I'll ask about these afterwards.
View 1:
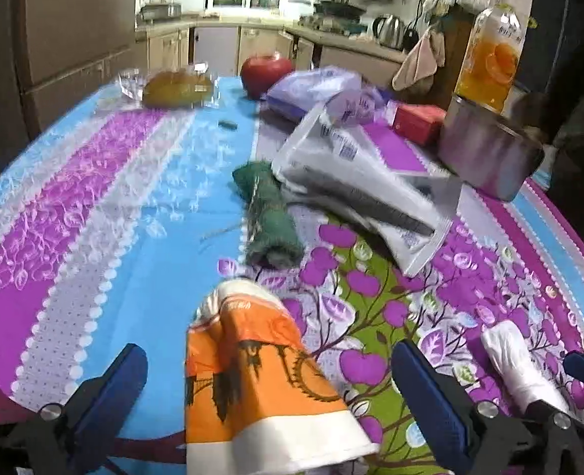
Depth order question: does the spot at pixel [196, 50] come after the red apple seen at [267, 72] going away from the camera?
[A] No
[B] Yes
B
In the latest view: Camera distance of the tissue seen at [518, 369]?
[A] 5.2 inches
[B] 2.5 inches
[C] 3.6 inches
A
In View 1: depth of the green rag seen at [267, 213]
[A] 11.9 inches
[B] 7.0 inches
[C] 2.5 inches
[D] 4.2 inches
B
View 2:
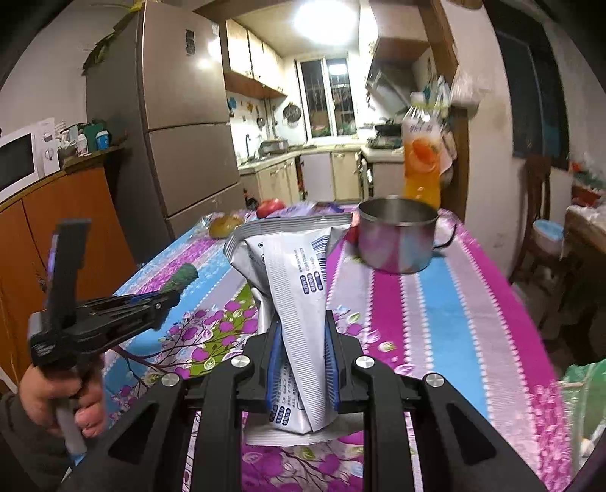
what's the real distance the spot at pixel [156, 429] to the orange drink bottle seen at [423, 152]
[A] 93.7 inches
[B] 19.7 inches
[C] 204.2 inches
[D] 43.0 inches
B
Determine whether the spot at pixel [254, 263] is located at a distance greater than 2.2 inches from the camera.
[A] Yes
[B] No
A
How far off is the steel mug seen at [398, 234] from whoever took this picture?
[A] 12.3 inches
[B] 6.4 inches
A
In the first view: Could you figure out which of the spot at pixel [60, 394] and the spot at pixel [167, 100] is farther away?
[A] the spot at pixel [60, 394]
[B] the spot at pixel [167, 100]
B
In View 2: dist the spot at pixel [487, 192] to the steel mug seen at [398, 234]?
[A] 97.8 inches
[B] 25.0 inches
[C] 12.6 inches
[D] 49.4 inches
D
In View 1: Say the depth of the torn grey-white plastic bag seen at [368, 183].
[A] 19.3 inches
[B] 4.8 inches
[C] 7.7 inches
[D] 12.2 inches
C
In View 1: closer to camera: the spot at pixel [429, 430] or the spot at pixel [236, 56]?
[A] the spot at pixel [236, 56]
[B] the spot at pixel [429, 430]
B
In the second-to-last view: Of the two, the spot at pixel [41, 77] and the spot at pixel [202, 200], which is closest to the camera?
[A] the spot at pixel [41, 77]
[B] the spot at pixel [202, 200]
B
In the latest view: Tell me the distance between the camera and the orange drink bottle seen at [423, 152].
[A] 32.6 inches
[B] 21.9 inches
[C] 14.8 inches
C
